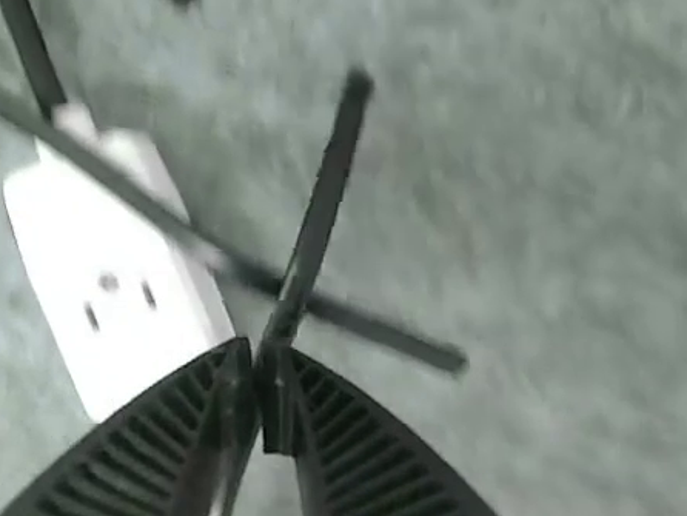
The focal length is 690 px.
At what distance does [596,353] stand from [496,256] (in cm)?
3.4

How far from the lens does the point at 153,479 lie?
0.297 ft

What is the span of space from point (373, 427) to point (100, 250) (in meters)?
0.062

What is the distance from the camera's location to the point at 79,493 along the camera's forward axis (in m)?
0.088

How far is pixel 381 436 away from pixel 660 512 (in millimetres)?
107

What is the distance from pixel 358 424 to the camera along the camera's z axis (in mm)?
107

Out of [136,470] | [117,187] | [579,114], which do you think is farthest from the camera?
[579,114]

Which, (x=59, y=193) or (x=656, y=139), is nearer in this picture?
(x=59, y=193)

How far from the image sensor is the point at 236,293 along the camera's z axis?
6.10 inches

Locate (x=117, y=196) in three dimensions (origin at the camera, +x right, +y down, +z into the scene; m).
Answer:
(-0.042, -0.012, 0.128)

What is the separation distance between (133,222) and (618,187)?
0.103m

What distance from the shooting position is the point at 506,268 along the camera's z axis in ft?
0.515

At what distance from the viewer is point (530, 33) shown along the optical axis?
145 mm

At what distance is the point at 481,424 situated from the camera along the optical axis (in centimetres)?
16.6

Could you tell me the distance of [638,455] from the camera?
170 millimetres

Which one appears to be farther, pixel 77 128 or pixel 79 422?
pixel 79 422

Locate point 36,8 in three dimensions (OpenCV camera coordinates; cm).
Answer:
(-6.2, -5.0, 13.7)

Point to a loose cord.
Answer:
(313, 222)
